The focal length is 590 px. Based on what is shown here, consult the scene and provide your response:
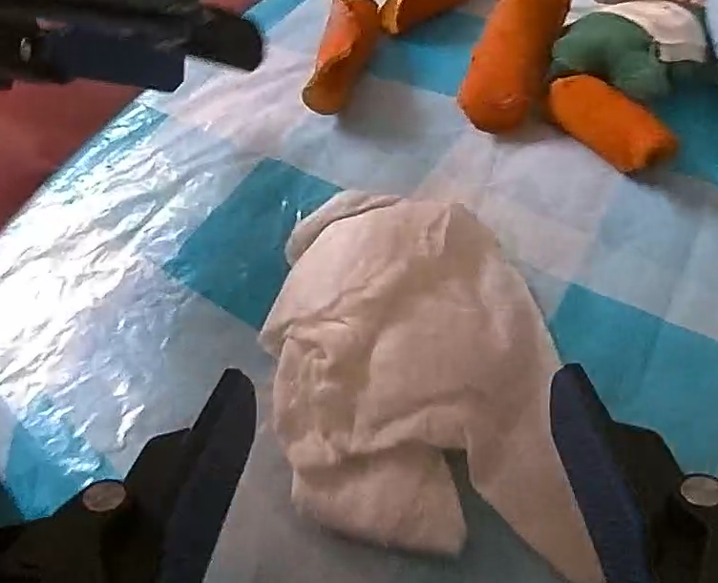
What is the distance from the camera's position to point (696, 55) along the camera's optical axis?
167 mm

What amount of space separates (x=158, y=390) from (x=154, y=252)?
0.051m

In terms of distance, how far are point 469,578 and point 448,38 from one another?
198 millimetres

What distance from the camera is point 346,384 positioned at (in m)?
0.137

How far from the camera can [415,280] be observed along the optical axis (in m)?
0.145

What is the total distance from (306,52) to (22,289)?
14.9 centimetres

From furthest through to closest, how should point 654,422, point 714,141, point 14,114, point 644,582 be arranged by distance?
1. point 14,114
2. point 714,141
3. point 654,422
4. point 644,582

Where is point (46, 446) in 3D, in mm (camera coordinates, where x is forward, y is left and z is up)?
(153, 93, -47)

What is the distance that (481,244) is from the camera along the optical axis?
151 millimetres

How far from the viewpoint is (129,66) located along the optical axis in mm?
183

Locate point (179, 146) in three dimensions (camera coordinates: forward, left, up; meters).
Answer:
(0.214, 0.070, 0.054)

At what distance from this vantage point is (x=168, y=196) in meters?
0.200

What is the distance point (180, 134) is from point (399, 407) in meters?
0.146

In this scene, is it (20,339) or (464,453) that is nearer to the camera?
(464,453)

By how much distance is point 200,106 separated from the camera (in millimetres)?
226

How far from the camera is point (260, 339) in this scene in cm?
16.0

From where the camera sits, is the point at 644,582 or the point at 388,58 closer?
the point at 644,582

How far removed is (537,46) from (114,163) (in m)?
0.167

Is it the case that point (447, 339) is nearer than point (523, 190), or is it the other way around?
point (447, 339)

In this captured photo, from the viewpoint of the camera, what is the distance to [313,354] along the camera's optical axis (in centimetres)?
14.1

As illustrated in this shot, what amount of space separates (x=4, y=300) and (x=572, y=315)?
190 mm

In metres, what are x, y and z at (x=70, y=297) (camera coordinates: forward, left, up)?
(0.182, 0.098, -0.004)

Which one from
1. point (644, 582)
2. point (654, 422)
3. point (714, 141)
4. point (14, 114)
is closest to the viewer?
point (644, 582)
